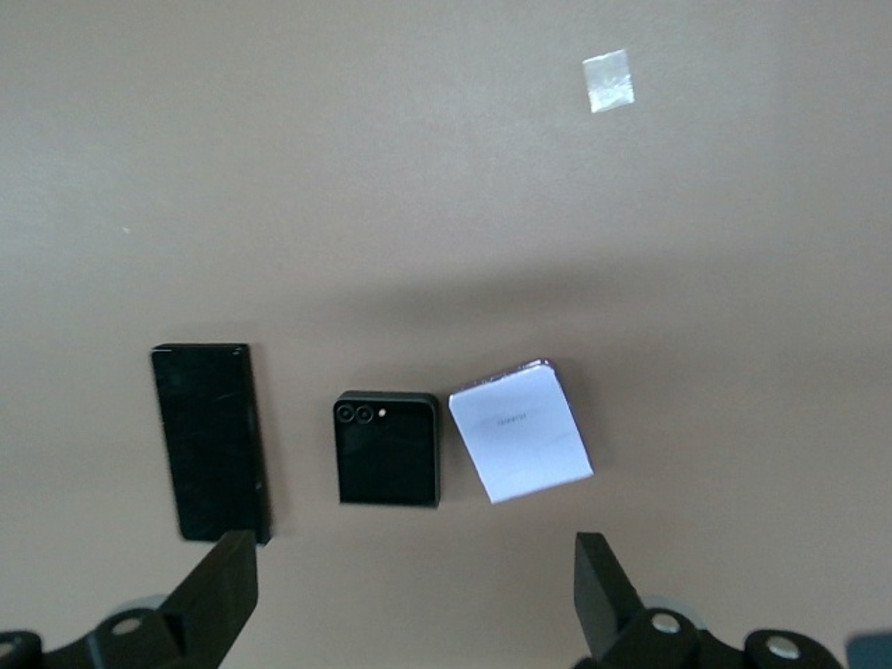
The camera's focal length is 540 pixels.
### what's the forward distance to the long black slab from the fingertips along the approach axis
223 mm

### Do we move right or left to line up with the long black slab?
Left

